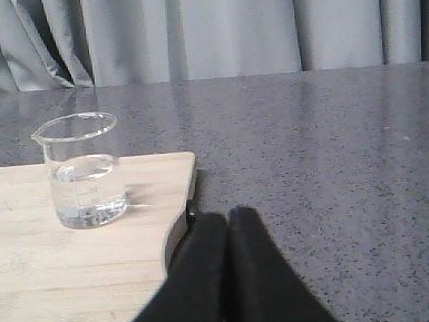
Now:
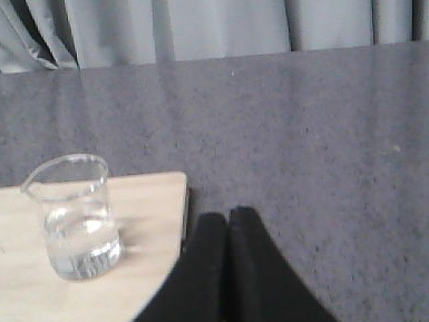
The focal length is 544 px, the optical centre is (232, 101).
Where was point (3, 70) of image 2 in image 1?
[22, 89]
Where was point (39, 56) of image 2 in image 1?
[57, 74]
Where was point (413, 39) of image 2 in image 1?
[423, 60]
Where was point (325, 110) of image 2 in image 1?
[335, 112]
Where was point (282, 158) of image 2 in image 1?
[291, 147]
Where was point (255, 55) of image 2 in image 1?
[267, 74]
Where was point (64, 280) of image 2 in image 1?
[69, 228]
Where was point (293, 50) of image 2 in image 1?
[304, 70]
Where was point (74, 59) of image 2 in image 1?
[90, 77]
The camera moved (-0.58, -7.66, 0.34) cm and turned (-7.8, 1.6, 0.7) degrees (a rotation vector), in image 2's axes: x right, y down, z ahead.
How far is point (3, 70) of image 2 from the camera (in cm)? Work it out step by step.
In image 1: (22, 89)
Lens distortion: small
Without the rotation = (22, 89) rotated by (7.8, -1.6, -0.7) degrees = (1, 16)
Shift in y = 16 − 70 = -54 px
Pixels from centre = 16 − 101 = -85 px
Depth = (focal length × move down − pixels from centre × move ahead) / shift = (544 × (-7.66) − (-85) × 0.34) / (-54) = (-4167.04 − (-28.9)) / (-54) = -4138.14 / (-54) = 76.6 cm
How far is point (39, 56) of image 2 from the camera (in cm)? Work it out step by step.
In image 1: (57, 74)
Lens distortion: small
Without the rotation = (57, 74) rotated by (7.8, -1.6, -0.7) degrees = (36, 0)
Shift in y = 0 − 56 = -56 px
Pixels from centre = 0 − 101 = -101 px
Depth = (focal length × move down − pixels from centre × move ahead) / shift = (544 × (-7.66) − (-101) × 0.34) / (-56) = (-4167.04 − (-34.34)) / (-56) = -4132.7 / (-56) = 73.8 cm
